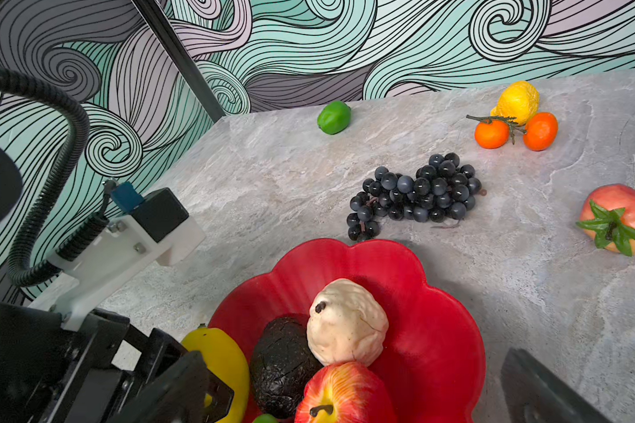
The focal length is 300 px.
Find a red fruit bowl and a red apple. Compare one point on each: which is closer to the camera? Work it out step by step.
Red fruit bowl: pixel (431, 362), depth ≈ 24.0 cm
Red apple: pixel (346, 422), depth ≈ 18.1 cm
Comparison: 18.1 < 24.0
Closer: red apple
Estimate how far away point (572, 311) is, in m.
0.251
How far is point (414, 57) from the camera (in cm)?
56.8
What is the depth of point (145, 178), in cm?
69.7
